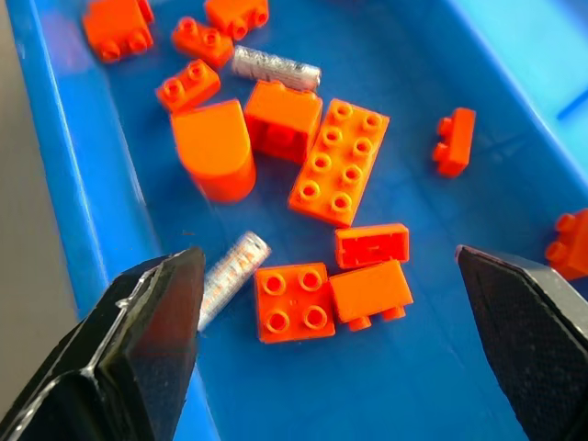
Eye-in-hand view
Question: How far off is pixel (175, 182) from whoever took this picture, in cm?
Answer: 17.8 centimeters.

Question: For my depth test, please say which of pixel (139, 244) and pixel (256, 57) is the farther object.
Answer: Pixel (256, 57).

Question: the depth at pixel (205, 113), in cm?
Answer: 15.5 centimeters.

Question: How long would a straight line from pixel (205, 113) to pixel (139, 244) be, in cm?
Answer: 6.2 centimeters.

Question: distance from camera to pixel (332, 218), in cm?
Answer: 16.2 centimeters.

